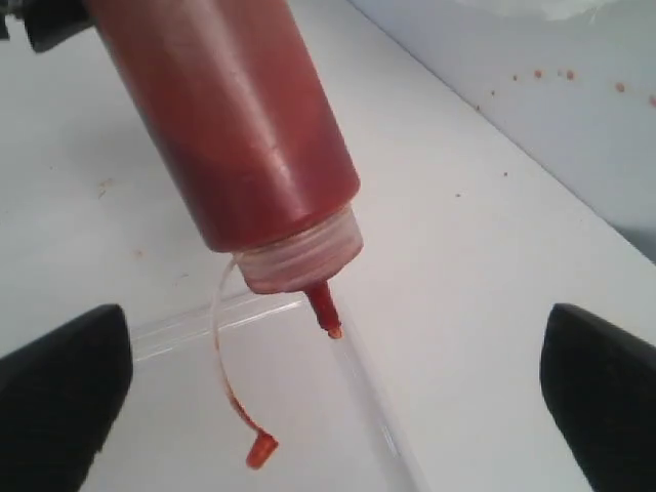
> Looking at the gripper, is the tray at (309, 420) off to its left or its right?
Left.
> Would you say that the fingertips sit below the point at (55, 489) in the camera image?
No.
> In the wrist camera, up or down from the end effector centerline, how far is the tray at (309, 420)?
Down 149 mm.
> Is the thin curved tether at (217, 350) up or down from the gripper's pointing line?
Down.
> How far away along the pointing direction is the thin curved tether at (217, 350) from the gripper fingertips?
~183 mm.
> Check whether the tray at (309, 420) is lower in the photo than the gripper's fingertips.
Yes.
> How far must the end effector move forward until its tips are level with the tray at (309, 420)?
~150 mm.
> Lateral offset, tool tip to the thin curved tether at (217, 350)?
Left 72 mm.
